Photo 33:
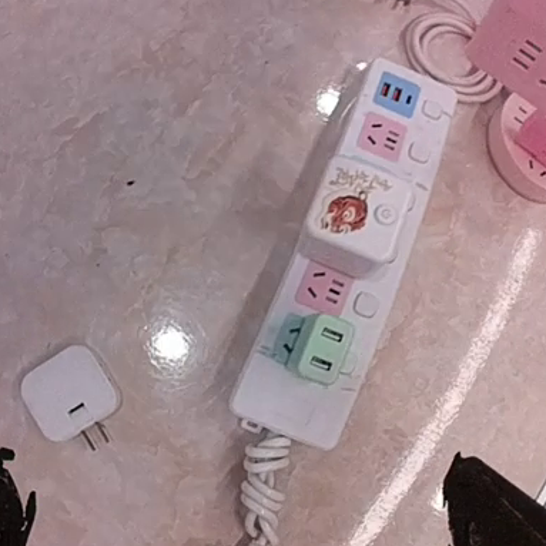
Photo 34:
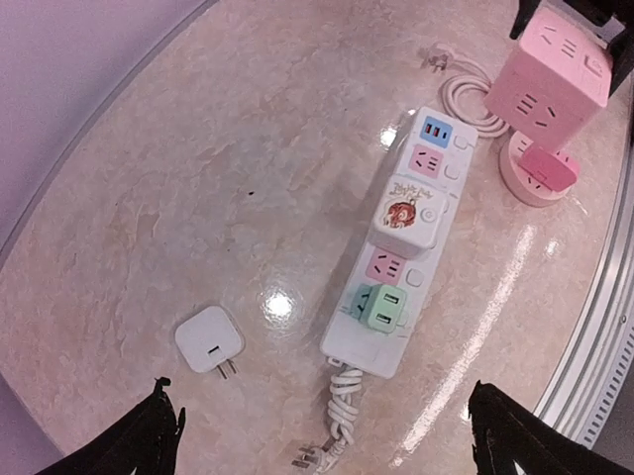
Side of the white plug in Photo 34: left.
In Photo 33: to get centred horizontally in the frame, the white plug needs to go right.
